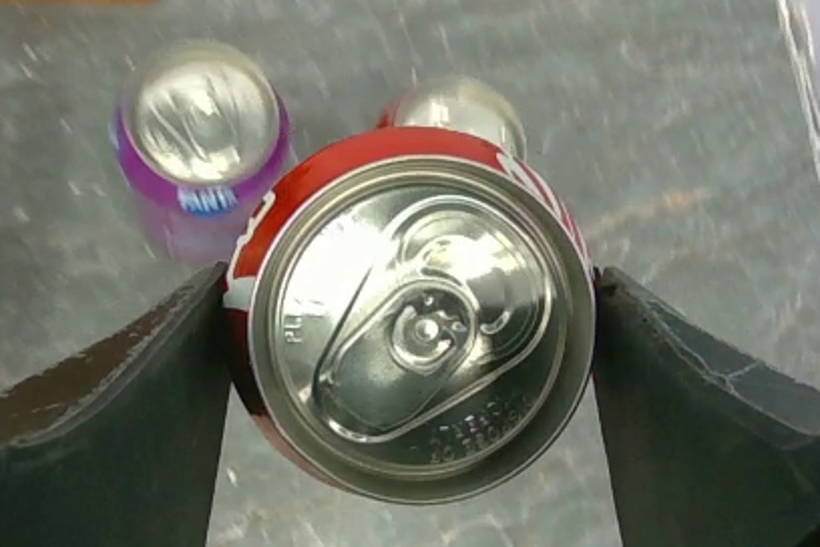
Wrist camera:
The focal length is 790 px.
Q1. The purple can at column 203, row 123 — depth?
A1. About 282 mm from the camera.

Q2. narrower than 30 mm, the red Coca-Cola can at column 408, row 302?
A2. No.

